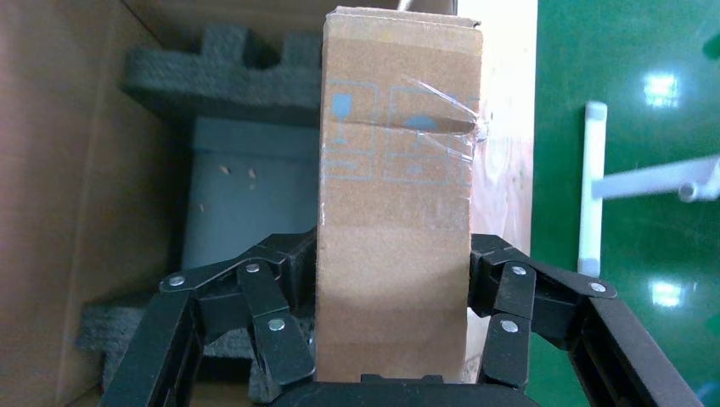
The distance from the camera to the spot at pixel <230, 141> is 43.7 cm.
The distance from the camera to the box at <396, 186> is 12.0 cm.
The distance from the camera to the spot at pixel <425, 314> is 12.2 cm.
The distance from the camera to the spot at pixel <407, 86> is 11.9 cm.
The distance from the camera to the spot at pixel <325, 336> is 12.0 cm.
